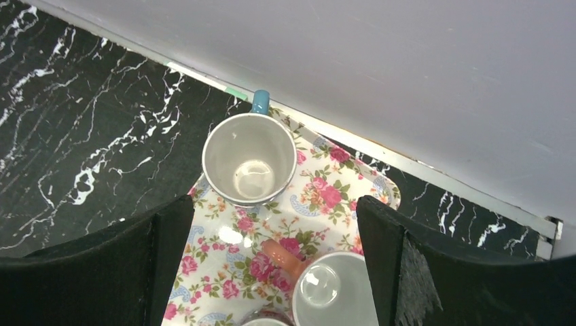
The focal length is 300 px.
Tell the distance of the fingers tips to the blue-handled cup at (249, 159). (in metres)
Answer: 0.21 metres
